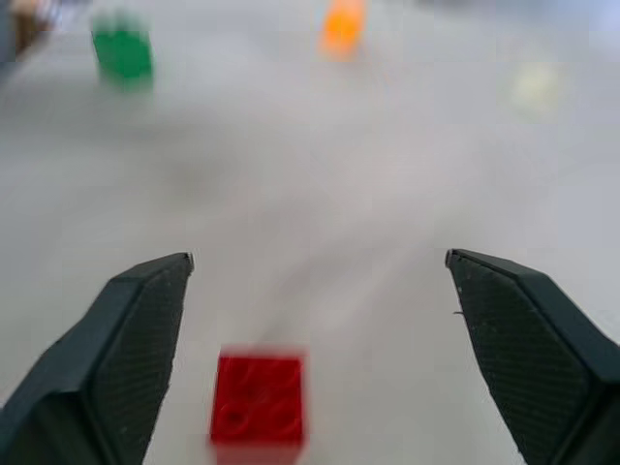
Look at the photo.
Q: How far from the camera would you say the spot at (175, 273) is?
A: about 9.3 cm
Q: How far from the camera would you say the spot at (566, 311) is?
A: about 6.6 cm
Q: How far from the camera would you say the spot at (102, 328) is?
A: about 6.2 cm
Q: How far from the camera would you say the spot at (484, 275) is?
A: about 8.5 cm
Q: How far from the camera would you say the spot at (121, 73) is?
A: about 29.9 cm
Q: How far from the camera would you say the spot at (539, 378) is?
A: about 6.7 cm
